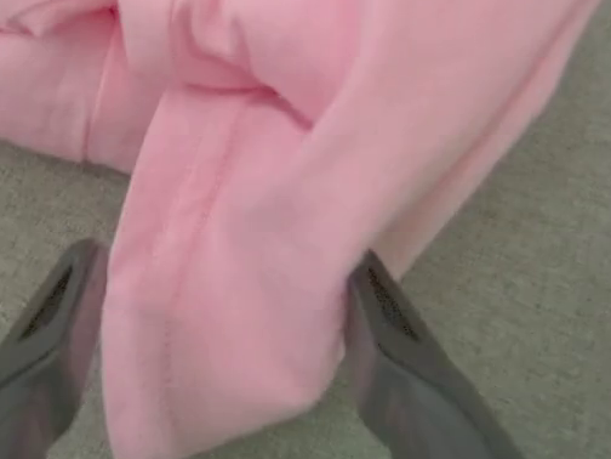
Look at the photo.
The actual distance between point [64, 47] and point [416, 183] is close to 7.7 centimetres.
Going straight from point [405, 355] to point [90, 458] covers 8.2 centimetres.
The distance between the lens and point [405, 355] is 8.5 centimetres.
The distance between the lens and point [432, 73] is 9.6 centimetres.
